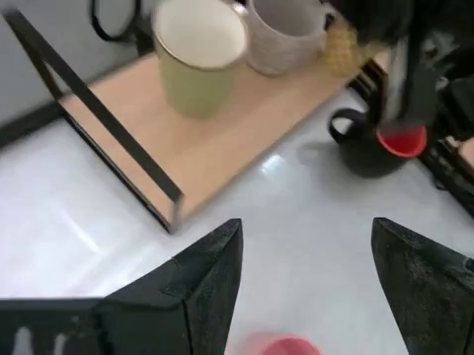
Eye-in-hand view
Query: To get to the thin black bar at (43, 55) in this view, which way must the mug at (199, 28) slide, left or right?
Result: Left.
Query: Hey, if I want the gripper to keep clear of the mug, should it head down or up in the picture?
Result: Down.
